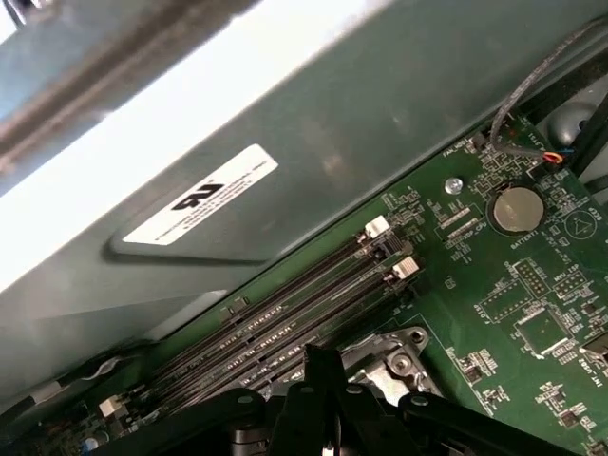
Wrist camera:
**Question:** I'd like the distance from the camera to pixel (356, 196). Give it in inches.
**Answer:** 6.5 inches

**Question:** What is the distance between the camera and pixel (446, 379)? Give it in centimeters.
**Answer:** 16.6 centimeters

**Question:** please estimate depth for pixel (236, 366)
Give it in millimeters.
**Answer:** 182 millimeters

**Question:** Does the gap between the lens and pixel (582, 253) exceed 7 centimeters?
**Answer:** yes

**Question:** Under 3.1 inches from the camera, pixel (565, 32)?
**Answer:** no

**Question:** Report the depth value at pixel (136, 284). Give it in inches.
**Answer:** 3.6 inches

